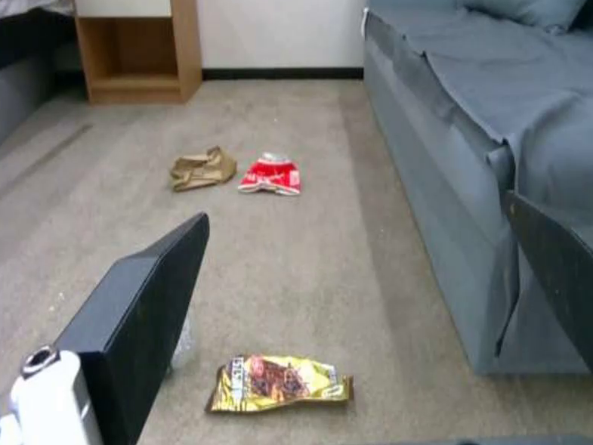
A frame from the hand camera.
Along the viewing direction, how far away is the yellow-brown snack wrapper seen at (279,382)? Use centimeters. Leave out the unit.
54

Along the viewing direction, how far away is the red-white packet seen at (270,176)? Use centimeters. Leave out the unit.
104

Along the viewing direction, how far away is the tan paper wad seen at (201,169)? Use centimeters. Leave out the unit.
102

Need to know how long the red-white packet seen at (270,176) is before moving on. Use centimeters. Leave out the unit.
15

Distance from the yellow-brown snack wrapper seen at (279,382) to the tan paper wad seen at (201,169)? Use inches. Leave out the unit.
24

